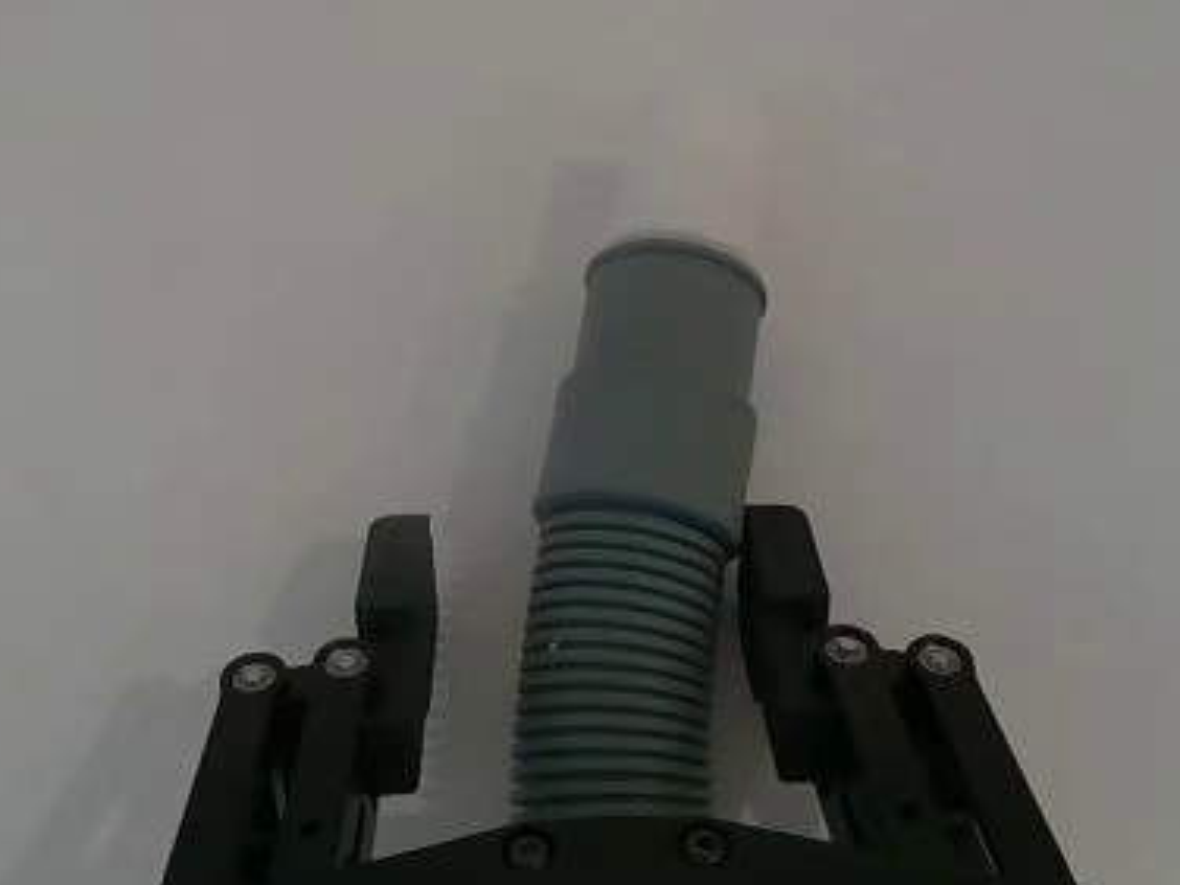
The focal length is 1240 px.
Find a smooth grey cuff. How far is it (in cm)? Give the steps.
Position in the image: (670, 337)
Edge pixels: (568, 367), (750, 397)
Apparent size = √((750 - 568)² + (397 - 367)²) = 184 px
Physical size ≈ 2.5 cm
Distance = focal length · physical size / apparent size = 1240 · 2.5 / 184 = 16.8 cm
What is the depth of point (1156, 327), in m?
0.19
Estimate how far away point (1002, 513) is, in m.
0.18
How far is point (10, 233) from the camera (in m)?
0.20
